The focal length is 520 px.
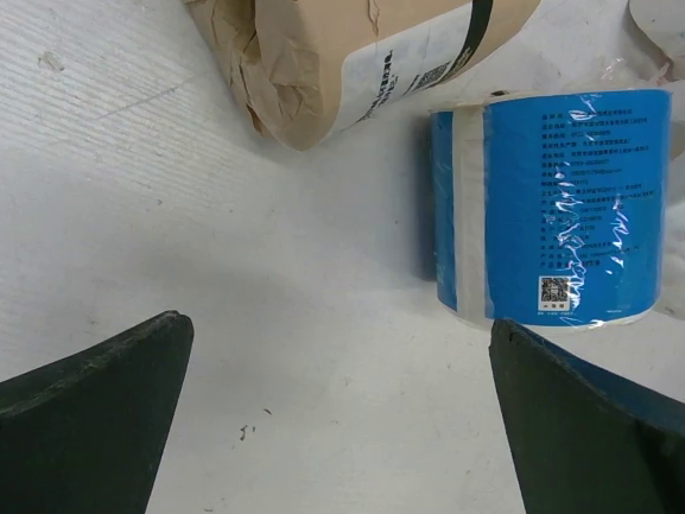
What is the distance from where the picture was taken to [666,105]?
0.708ft

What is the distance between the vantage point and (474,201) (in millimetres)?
229

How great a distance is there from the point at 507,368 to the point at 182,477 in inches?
7.82

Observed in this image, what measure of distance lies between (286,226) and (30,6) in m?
0.139

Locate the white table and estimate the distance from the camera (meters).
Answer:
(33, 154), 0.212 meters

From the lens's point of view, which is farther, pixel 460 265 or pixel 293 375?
pixel 293 375

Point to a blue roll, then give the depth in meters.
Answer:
[555,207], 0.212 meters

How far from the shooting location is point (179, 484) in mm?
262

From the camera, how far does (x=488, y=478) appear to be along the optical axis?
36.1 centimetres

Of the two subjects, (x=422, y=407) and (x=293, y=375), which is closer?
(x=293, y=375)

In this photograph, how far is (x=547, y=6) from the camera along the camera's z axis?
0.316m

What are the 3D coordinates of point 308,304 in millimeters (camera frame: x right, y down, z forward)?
(-18, 26, 277)

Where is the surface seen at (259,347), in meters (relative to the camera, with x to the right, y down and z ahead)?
(-0.043, 0.047, 0.269)

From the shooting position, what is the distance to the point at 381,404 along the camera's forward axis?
30.9 cm

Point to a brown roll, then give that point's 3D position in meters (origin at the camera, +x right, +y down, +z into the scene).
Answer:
(365, 36), at (0.007, -0.071, 0.166)

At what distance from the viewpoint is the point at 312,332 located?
0.922 feet

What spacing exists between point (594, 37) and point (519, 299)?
0.217 m

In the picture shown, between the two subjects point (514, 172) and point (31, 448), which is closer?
point (31, 448)

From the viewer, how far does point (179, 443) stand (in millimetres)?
258

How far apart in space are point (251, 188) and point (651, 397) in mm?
202
